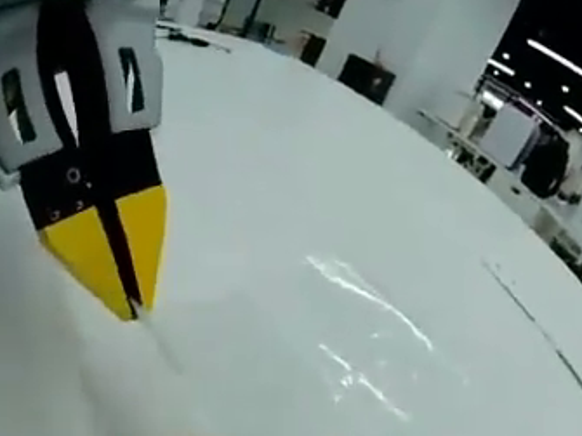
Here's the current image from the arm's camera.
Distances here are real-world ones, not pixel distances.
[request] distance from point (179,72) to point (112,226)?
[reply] approx. 0.63 m
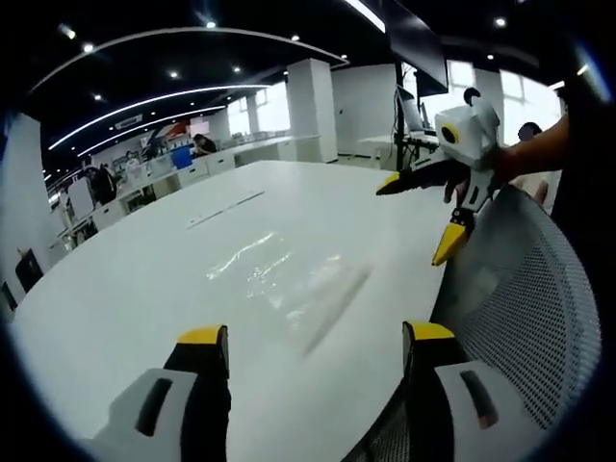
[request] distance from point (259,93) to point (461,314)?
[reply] approx. 6.90 m
